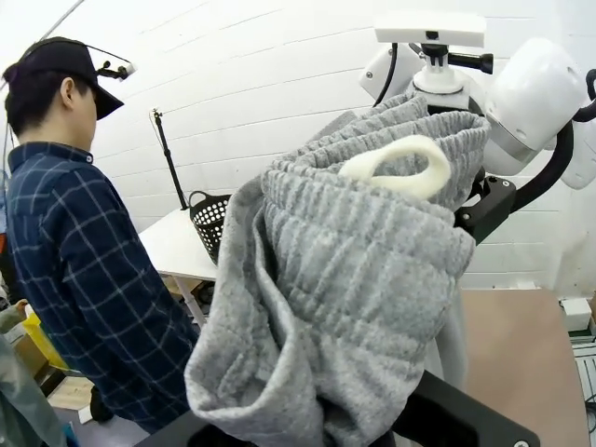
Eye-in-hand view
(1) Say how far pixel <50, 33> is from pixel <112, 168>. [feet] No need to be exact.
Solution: Somewhere around 5 feet.
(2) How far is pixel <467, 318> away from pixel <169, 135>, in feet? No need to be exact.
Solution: Somewhere around 7 feet.
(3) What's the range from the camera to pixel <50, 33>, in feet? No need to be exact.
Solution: Around 6 feet.
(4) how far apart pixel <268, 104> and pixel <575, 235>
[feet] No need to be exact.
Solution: Best guess: 6 feet.
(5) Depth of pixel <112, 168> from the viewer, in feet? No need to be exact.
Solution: Roughly 8 feet from the viewpoint.
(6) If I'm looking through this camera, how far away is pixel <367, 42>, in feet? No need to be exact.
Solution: Roughly 5 feet.
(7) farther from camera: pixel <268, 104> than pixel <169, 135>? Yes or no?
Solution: No.
